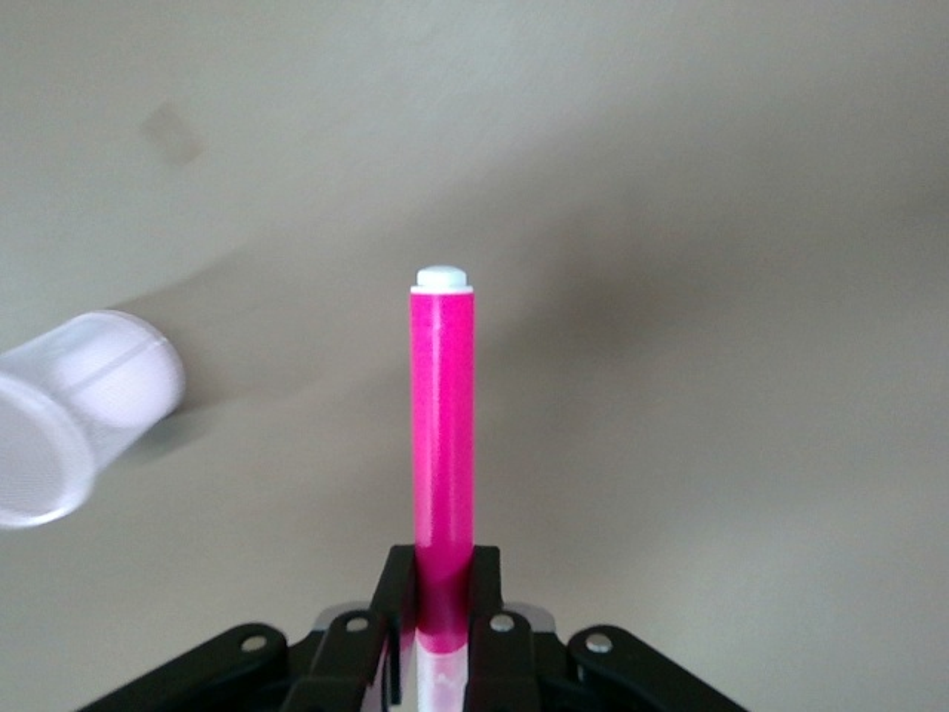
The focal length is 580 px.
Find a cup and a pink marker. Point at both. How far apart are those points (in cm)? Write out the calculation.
Cup: at (74, 417), depth ≈ 28.4 cm
Pink marker: at (442, 429), depth ≈ 13.9 cm
Gap across the image ≈ 19.3 cm
Depth gap = 28.4 - 13.9 = 14.5 cm
Straight-line distance = √(gap across the image² + depth gap²) = √(19.3² + 14.5²) = 24.1 cm
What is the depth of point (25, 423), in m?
0.28
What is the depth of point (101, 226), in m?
0.33
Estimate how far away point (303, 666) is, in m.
0.11
